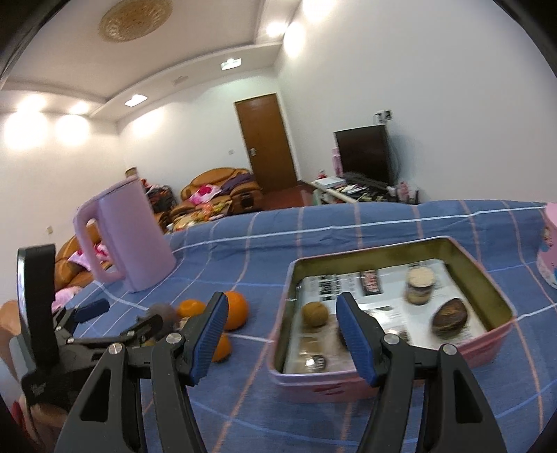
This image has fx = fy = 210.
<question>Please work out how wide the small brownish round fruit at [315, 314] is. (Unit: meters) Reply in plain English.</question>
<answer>The real-world width of the small brownish round fruit at [315, 314] is close to 0.027 m.</answer>
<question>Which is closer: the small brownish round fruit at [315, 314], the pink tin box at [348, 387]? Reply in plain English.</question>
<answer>Between the small brownish round fruit at [315, 314] and the pink tin box at [348, 387], the lens is nearest to the pink tin box.</answer>
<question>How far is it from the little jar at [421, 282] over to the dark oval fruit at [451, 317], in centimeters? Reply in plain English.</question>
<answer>From the little jar at [421, 282] to the dark oval fruit at [451, 317] it is 5.3 cm.</answer>
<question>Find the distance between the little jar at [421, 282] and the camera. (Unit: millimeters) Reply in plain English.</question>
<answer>The estimated depth of the little jar at [421, 282] from the camera is 179 mm.</answer>
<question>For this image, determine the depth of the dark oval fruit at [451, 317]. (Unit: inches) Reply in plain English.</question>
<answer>The z-distance from the camera to the dark oval fruit at [451, 317] is 5.2 in.</answer>
